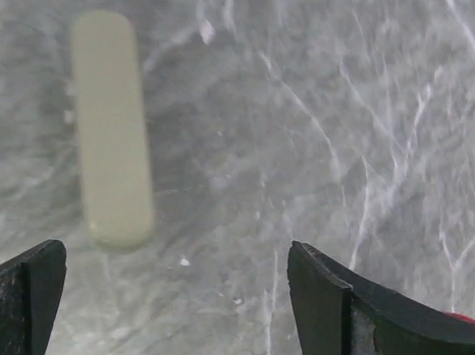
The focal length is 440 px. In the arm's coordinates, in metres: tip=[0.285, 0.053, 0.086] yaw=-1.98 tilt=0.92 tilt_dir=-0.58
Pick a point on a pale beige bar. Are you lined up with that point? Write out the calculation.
Pale beige bar: at (107, 86)
Where the gripper would land if lowered vertically: (148, 242)
Error right in the image ≈ -0.021 m
Error up in the image ≈ 0.067 m
Image right, in the arm's axes = (cos(yaw), sin(yaw)) = (cos(-1.98), sin(-1.98)) = (-0.398, -0.917)
Image up, in the arm's axes = (-sin(yaw), cos(yaw)) = (0.917, -0.398)
Move = error right × image right + error up × image up = -0.021 × (-0.398, -0.917) + 0.067 × (0.917, -0.398) = (0.070, -0.007) m
New position = tip + move = (0.285, 0.053) + (0.070, -0.007) = (0.355, 0.046) m
Length of the move = √(0.070² + (-0.007)²) = 0.070 m
Lined up (within 0.02 m)? 0.070 ≥ 0.02, so no
